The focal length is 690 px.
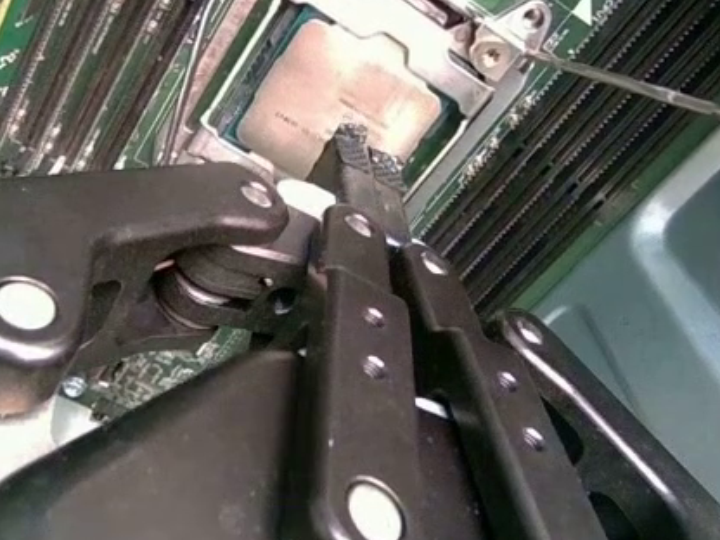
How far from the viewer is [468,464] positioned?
0.089 m

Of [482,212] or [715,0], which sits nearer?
[715,0]

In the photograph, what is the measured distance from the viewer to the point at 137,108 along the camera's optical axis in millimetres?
177

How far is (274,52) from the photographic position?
0.557 ft

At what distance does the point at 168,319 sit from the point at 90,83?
0.095 m

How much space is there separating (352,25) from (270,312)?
3.32 inches

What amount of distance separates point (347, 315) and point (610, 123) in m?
0.131

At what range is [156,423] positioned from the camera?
0.067 metres

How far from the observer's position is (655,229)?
20.3cm

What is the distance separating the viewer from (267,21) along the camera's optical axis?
0.164 metres

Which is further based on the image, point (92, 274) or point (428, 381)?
point (428, 381)

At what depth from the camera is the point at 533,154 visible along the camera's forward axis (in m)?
0.193

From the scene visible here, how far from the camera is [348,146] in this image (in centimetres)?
15.3

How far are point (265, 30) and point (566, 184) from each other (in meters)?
0.094

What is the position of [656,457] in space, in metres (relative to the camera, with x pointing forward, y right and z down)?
(0.108, 0.044, 0.028)

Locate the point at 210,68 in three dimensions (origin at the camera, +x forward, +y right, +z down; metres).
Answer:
(0.173, -0.039, -0.052)

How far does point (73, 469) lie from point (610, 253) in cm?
18.2

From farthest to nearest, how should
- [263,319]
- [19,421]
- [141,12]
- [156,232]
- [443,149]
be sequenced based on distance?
[443,149], [141,12], [263,319], [156,232], [19,421]

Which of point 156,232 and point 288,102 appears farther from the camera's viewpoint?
point 288,102

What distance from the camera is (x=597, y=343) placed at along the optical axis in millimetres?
200

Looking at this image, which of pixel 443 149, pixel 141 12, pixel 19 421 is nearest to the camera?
pixel 19 421

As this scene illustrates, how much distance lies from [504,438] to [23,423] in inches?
2.13

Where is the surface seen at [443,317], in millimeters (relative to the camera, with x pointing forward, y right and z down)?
(109, 13, 7)
